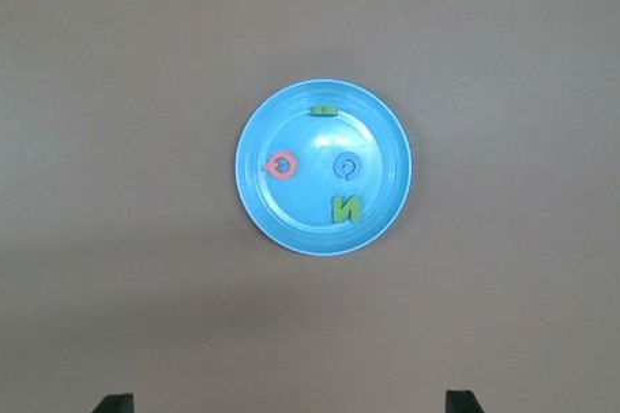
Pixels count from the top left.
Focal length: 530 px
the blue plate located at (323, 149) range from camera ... 24.0 inches
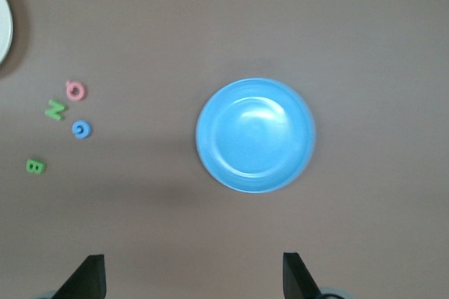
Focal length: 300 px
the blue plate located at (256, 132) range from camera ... 21.0 inches
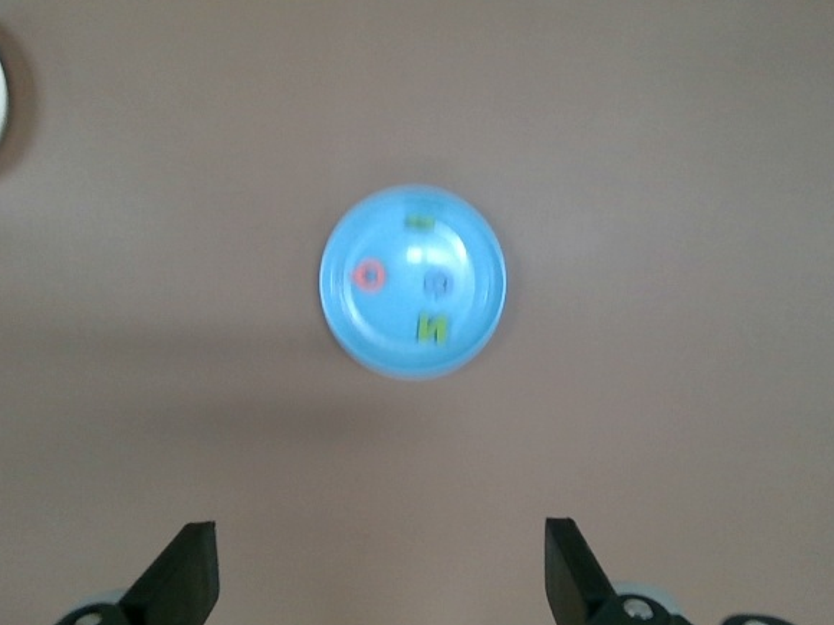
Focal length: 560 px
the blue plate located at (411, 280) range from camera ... 24.0 inches
